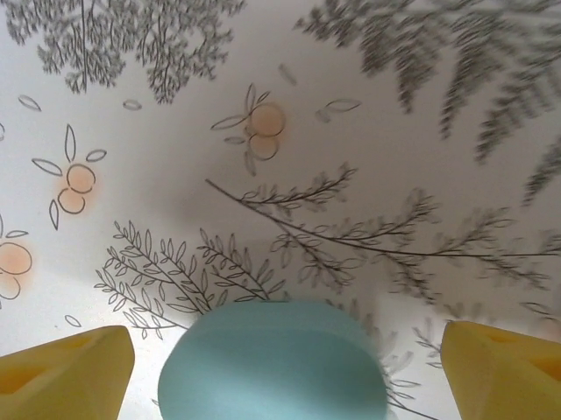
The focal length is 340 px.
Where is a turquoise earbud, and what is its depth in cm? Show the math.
Position in the image: (254, 360)
Opposite edges: (166, 360), (377, 360)
Apparent size = 377 - 166 = 211 px
True size ~ 5.3 cm
Depth = focal length * true size / apparent size = 340 * 5.3 / 211 = 8.5 cm
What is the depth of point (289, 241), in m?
0.10
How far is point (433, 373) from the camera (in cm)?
10.6
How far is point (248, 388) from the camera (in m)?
0.09
